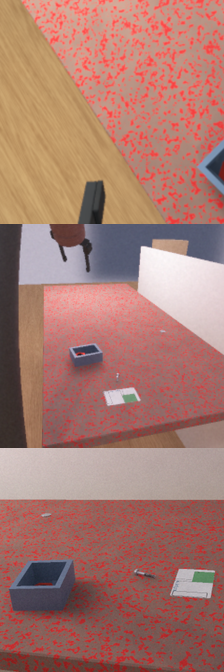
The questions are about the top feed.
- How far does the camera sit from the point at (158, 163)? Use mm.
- The point at (158, 163) has a depth from the camera of 444 mm.
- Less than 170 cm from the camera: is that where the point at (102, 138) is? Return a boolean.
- true
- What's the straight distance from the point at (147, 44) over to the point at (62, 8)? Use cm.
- The straight-line distance between the point at (147, 44) and the point at (62, 8) is 16.5 cm.
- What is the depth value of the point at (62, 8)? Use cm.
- Looking through the camera, the point at (62, 8) is about 55.4 cm away.
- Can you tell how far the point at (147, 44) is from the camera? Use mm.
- The estimated depth of the point at (147, 44) from the camera is 479 mm.
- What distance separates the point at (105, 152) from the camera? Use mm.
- The point at (105, 152) has a depth from the camera of 1299 mm.
